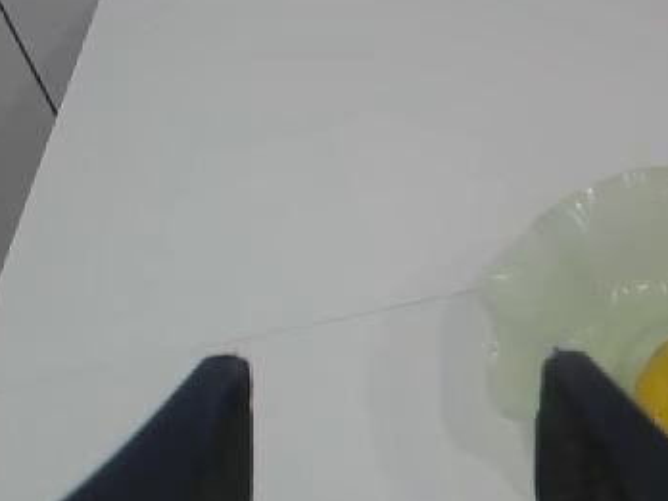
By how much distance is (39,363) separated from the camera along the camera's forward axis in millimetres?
603

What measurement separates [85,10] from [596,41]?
60.6cm

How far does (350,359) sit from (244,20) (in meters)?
0.466

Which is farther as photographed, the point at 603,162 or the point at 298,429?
the point at 603,162

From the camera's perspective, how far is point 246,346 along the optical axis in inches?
22.51

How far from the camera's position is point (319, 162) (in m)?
0.696

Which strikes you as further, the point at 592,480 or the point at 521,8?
the point at 521,8

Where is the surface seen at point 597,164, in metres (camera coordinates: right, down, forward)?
(0.176, -0.057, 0.621)

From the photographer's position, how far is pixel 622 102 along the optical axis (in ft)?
2.180

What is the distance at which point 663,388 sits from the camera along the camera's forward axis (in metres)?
0.413

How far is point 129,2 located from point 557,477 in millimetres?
959

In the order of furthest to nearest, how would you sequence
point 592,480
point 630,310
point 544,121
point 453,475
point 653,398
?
point 544,121 → point 630,310 → point 453,475 → point 653,398 → point 592,480

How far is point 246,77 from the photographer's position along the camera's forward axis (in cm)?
81.6

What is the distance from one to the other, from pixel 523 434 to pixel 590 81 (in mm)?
322

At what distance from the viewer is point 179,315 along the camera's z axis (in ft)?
1.988

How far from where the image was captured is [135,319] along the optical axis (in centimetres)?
61.3

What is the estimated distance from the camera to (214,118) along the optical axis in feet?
2.548

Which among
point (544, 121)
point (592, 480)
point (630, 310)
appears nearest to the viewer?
point (592, 480)

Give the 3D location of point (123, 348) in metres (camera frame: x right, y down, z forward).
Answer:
(-0.129, 0.059, 0.595)

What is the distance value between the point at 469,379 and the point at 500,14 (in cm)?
40.2

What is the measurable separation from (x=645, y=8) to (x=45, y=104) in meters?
0.721

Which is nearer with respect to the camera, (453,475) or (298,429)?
(453,475)

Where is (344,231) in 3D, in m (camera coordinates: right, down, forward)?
(0.007, -0.013, 0.630)
